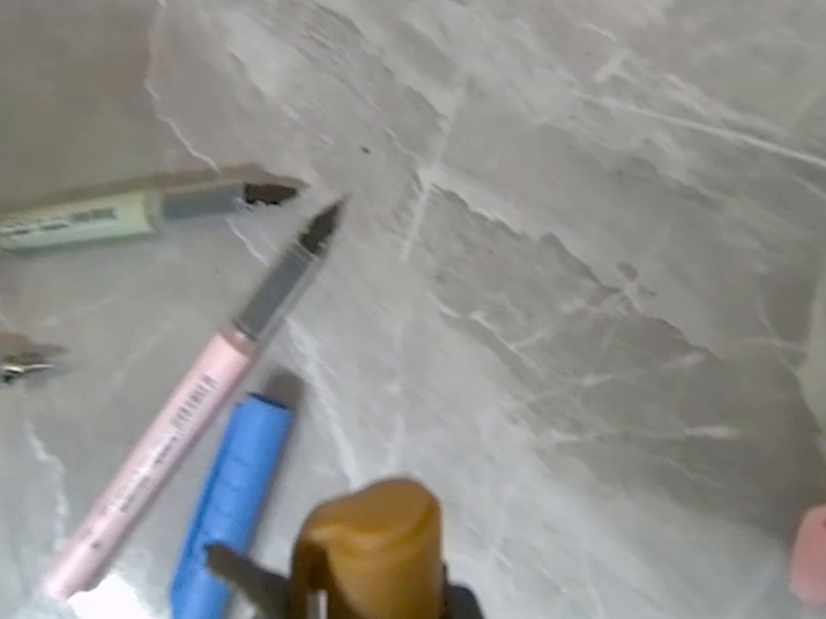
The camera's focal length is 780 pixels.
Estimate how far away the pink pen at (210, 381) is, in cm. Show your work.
Real size ≈ 12.6 cm
Edge pixels: (57, 597), (340, 200)
Size in the image = √((340 - 57)² + (597 - 200)²) = 488 px
Depth = focal length × real size / size in the image = 780 × 12.6 / 488 = 20.1 cm
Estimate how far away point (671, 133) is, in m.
0.191
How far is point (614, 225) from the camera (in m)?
0.190
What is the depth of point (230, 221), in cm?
22.6
